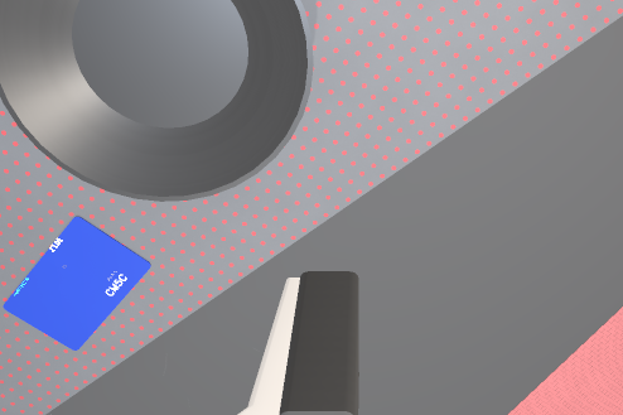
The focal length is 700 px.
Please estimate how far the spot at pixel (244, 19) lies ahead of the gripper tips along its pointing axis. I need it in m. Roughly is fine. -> roughly 0.27 meters
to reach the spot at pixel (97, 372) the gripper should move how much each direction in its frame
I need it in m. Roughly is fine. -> left 0.21 meters, down 0.25 meters, forward 0.27 meters
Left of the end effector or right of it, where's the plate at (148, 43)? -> left
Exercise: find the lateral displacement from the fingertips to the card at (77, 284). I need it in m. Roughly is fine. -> left 0.21 meters
